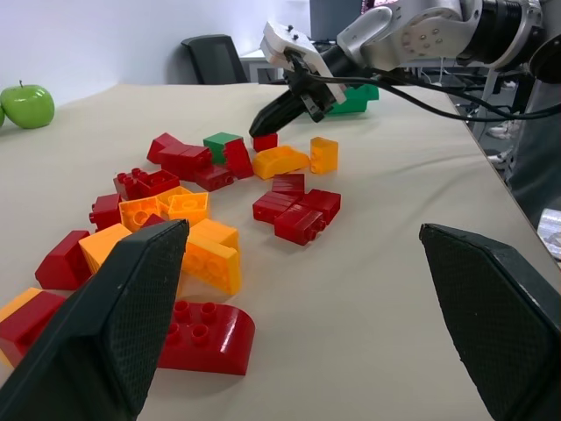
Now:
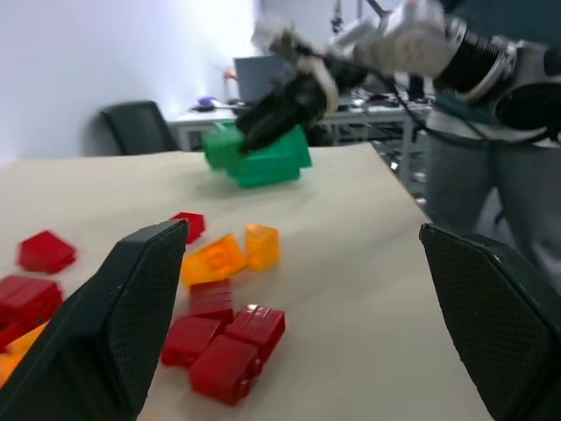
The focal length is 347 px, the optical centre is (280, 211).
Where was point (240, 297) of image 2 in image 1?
[309, 186]
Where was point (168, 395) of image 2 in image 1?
[258, 236]
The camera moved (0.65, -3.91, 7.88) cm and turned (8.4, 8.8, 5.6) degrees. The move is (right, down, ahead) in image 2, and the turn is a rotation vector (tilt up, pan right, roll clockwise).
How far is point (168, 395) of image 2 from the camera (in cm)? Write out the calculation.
Same point in image 1: (258, 236)
Lens distortion: small
With the camera's turn undone = (258, 236) rotated by (-8.4, -8.8, -5.6) degrees = (208, 294)
Parallax in y = 294 - 395 = -101 px
Pixels from centre = 294 - 211 = 83 px
Depth = (focal length * move down - pixels from centre * move ahead) / parallax = (347 * (-3.91) - 83 * 7.88) / (-101) = (-1356.77 - 654.04) / (-101) = -2010.81 / (-101) = 19.9 cm
